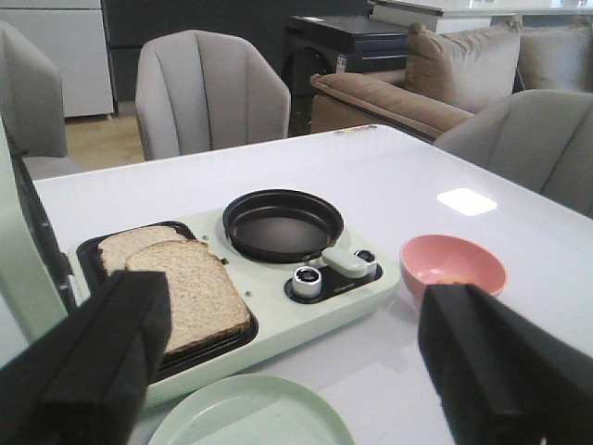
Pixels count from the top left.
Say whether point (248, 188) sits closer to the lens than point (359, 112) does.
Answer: Yes.
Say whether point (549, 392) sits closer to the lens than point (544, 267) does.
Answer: Yes.
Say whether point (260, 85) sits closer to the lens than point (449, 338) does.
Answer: No.
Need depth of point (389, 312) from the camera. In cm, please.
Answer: 58.1 cm.
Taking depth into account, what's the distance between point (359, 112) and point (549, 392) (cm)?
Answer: 180.3 cm.
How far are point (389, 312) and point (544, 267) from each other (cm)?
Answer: 28.5 cm.
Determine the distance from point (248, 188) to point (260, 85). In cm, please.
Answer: 67.4 cm.
